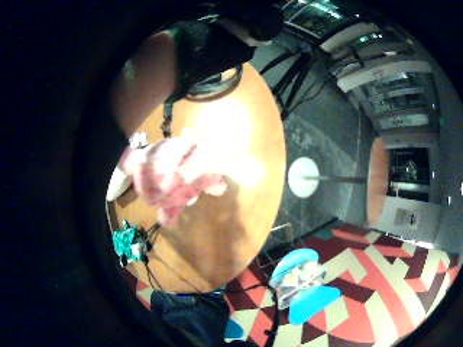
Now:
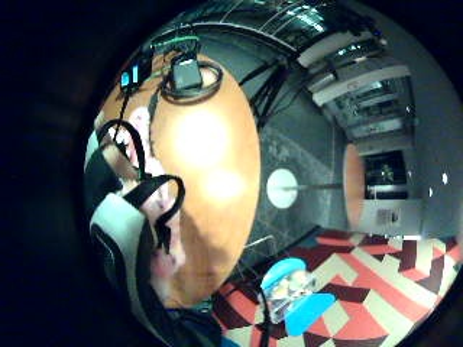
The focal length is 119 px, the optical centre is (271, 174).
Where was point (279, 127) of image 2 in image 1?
[304, 115]
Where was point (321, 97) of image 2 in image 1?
[347, 84]
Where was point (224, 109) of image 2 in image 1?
[246, 101]
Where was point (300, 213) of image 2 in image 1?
[319, 203]
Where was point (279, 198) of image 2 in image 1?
[300, 187]
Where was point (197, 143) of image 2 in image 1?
[219, 141]
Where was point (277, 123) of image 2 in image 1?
[301, 111]
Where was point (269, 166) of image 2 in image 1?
[292, 155]
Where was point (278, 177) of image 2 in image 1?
[300, 165]
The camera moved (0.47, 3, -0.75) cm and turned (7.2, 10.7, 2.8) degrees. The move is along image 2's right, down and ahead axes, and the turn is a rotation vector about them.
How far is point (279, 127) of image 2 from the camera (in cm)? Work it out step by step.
Match in image 1: (304, 115)
Lens distortion: too large to triangulate
Estimated depth ≈ 181.7 cm
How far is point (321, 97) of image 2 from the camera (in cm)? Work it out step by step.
Match in image 1: (347, 84)
Lens distortion: too large to triangulate
Estimated depth ≈ 245.2 cm
